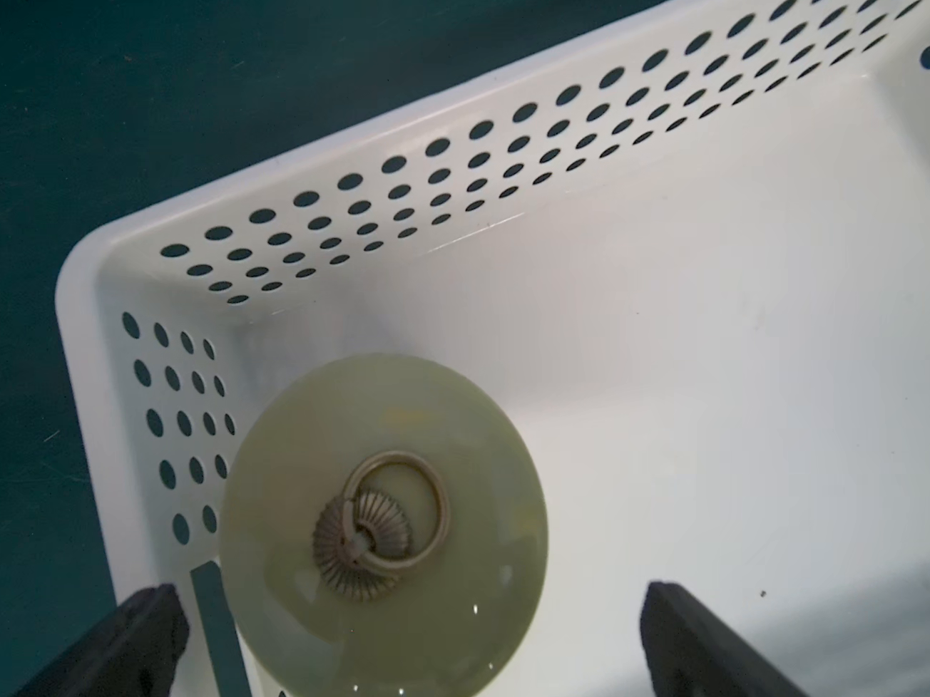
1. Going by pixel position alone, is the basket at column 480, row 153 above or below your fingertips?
above
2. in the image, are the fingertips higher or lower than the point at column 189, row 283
lower
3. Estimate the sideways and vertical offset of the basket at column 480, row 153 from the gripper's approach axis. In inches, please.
right 0.9in; up 2.4in
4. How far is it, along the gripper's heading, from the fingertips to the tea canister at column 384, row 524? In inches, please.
0.4in
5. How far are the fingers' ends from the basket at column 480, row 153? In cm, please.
12.4cm
